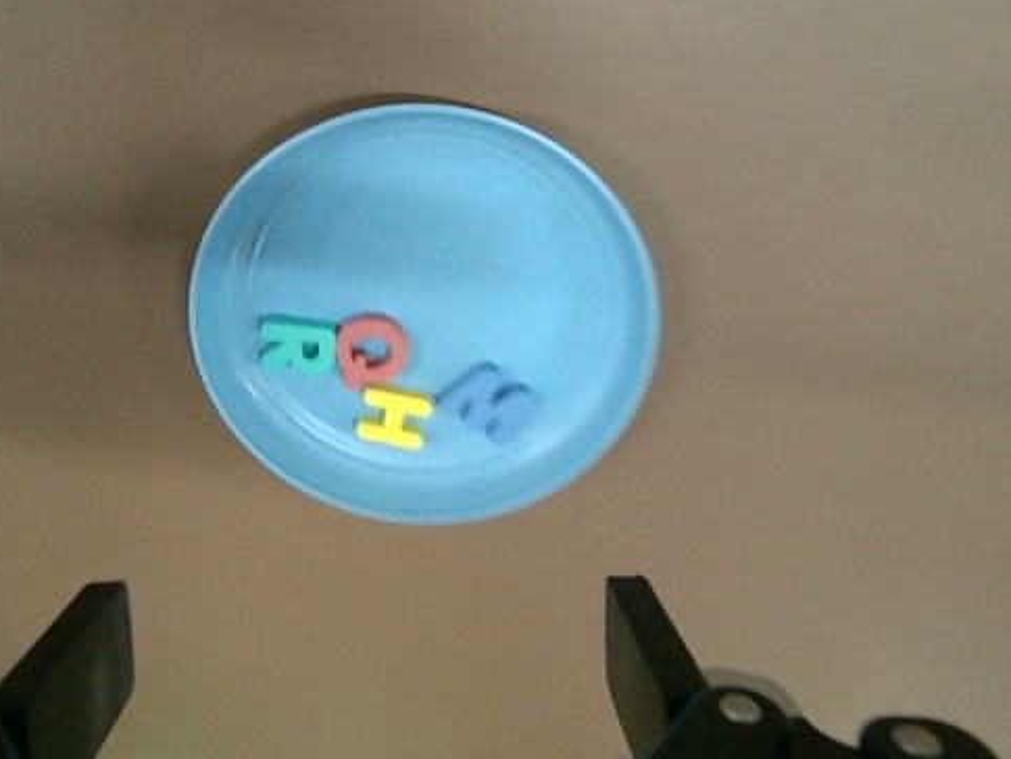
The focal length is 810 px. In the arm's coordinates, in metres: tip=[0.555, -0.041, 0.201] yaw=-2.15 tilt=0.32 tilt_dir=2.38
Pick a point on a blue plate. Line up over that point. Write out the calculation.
Blue plate: pixel (440, 219)
Going straight down, the gripper lands at: (420, 240)
Offset right in the picture ≈ 0.009 m
Offset up in the picture ≈ 0.010 m
Picture right, in the arm's axes = (cos(yaw), sin(yaw)) = (cos(-2.15), sin(-2.15)) = (-0.547, -0.837)
Picture up, in the arm's axes = (-sin(yaw), cos(yaw)) = (0.837, -0.547)
Move = offset right × picture right + offset up × picture up = 0.009 × (-0.547, -0.837) + 0.010 × (0.837, -0.547) = (0.003, -0.013) m
Target = tip + move = (0.555, -0.041) + (0.003, -0.013) = (0.558, -0.054) m
Length of the move = √(0.003² + (-0.013)²) = 0.013 m
Lined up before moving (within 0.02 m)? 0.013 < 0.02, so yes
